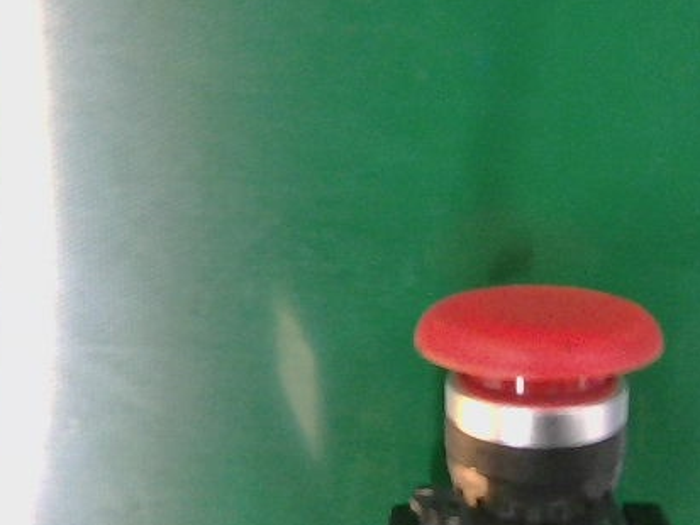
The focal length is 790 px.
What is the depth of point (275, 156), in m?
0.15
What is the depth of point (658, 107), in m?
0.15
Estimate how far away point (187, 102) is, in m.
0.14
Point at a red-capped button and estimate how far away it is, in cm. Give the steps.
Position in the image: (505, 332)
Opposite edges: (416, 332), (660, 332)
Apparent size = 660 - 416 = 244 px
Real size ≈ 4.2 cm
Depth = focal length * real size / apparent size = 790 * 4.2 / 244 = 13.6 cm
